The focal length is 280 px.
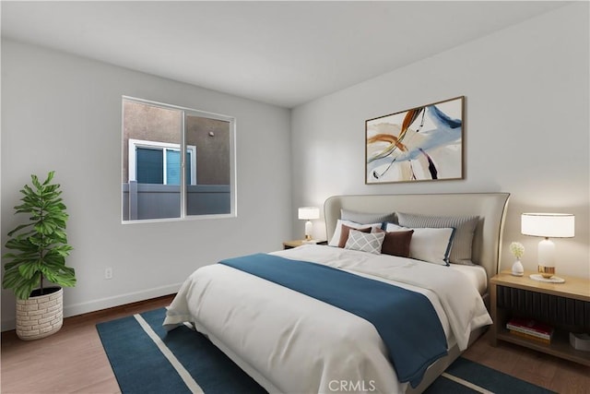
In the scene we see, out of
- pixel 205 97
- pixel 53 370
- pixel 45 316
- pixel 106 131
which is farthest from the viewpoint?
pixel 205 97

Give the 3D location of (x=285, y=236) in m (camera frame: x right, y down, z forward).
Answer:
(-0.16, 0.67, 4.72)

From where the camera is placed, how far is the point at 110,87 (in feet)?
10.2

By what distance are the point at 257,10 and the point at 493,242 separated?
2812mm

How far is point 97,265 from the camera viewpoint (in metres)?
2.99

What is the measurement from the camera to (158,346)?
7.37 ft

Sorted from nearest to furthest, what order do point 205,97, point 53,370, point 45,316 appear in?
point 53,370 < point 45,316 < point 205,97

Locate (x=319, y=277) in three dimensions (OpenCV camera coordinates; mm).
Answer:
(176, 578, 2002)

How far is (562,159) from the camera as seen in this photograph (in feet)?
7.45

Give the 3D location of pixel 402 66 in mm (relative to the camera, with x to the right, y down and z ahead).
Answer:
(1266, -1532, 3273)

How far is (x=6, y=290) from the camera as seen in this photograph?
101 inches

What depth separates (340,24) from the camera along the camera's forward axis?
2.43 metres

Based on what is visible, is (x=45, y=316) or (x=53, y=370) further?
(x=45, y=316)

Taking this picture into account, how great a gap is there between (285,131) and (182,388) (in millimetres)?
3829

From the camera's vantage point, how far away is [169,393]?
1.71 m

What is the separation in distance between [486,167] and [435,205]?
0.57 meters

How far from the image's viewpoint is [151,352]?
7.11ft

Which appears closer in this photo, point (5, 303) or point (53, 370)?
point (53, 370)

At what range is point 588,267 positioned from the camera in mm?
2174

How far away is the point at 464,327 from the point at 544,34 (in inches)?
98.2

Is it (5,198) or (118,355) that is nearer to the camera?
(118,355)

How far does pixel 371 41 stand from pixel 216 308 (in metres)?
2.75

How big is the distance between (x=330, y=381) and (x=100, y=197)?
3.03 meters
